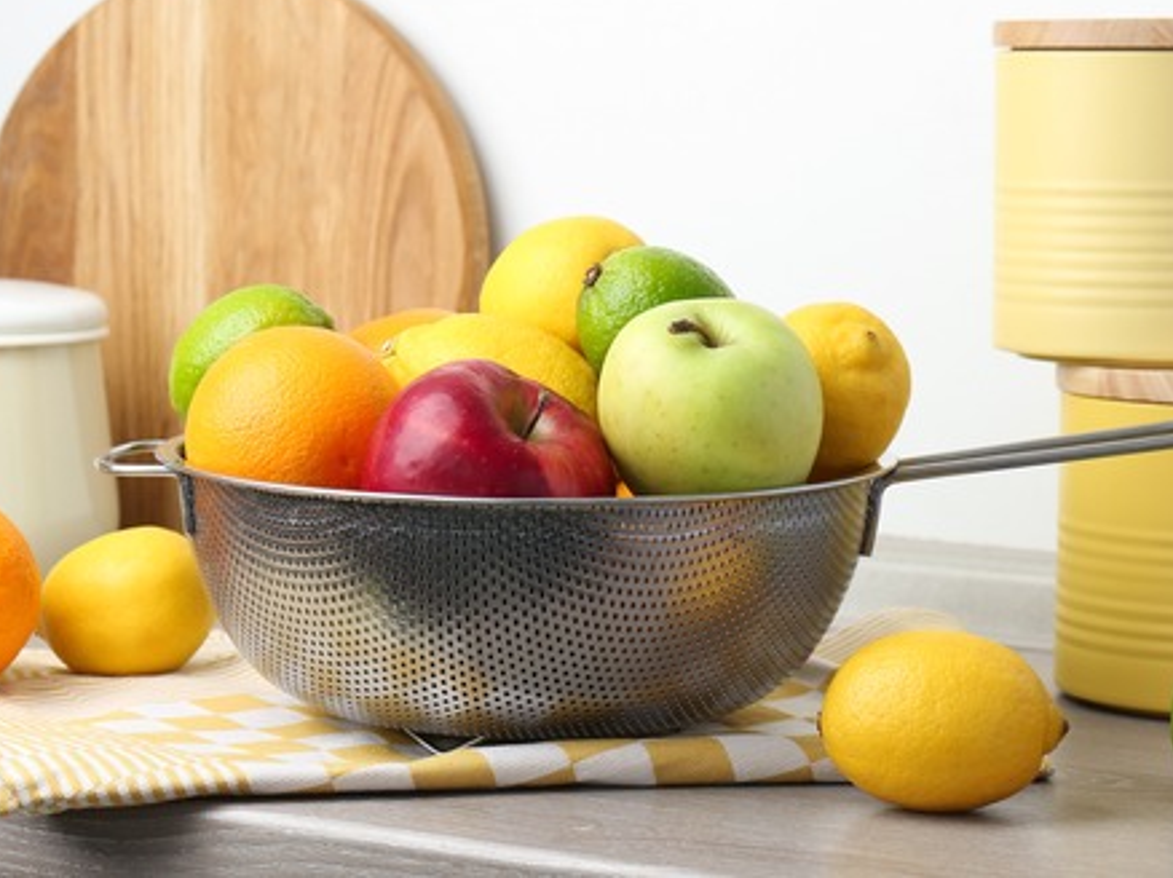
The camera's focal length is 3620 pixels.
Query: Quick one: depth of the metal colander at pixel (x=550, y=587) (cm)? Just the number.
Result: 115.9
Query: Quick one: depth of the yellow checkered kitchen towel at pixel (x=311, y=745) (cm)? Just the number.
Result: 120.8
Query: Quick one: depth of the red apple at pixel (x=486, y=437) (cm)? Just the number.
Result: 115.0
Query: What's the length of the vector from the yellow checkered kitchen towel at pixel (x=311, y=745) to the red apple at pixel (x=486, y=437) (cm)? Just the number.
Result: 13.4
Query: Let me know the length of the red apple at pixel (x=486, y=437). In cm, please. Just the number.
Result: 7.6
